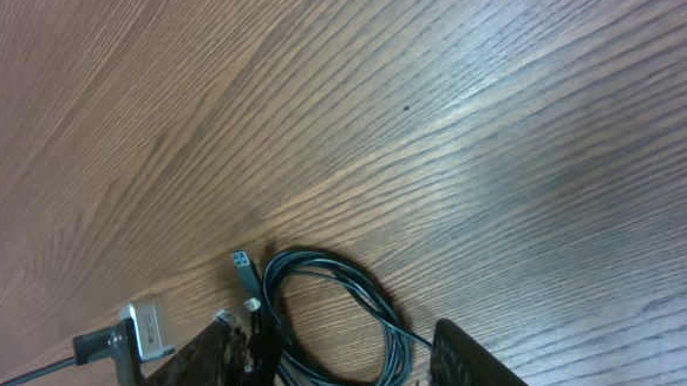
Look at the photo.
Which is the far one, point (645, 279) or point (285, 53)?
point (285, 53)

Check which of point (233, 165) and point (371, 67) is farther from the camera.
point (233, 165)

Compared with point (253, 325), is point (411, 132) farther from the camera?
No.

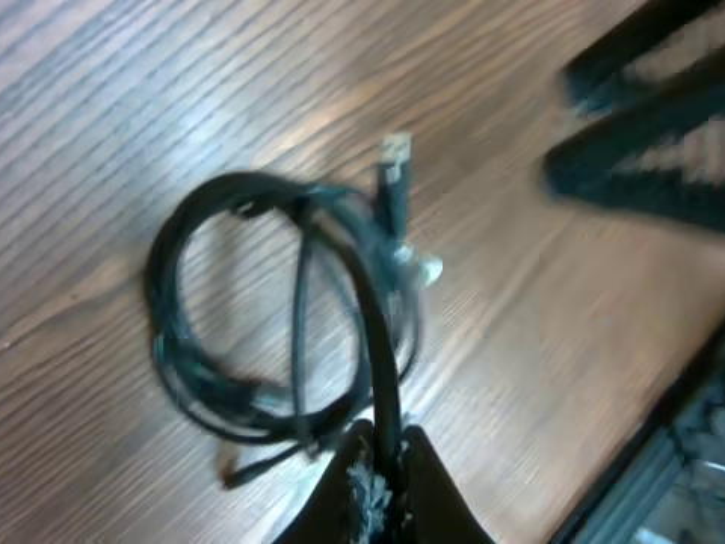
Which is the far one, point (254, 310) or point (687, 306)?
point (687, 306)

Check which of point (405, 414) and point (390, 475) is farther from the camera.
point (405, 414)

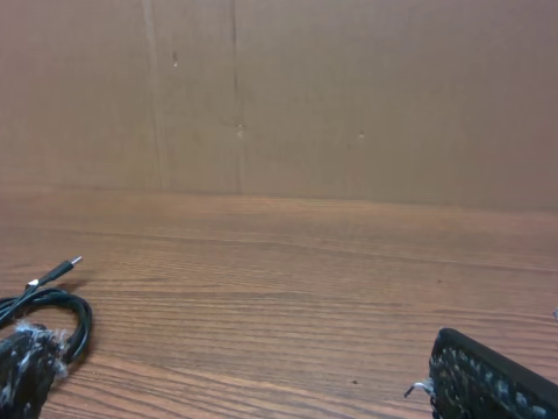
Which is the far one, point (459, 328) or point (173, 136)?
point (173, 136)

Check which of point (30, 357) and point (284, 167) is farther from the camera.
point (284, 167)

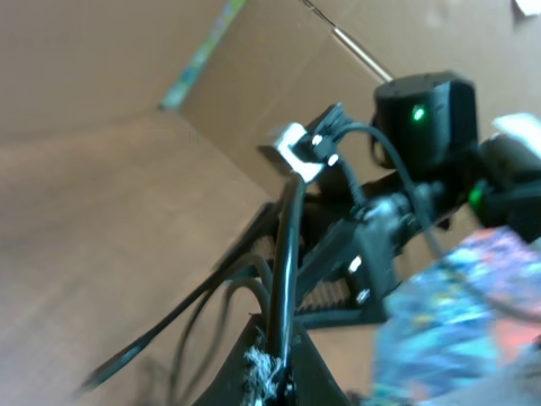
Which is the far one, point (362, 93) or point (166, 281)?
point (362, 93)

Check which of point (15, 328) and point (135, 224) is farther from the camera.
point (135, 224)

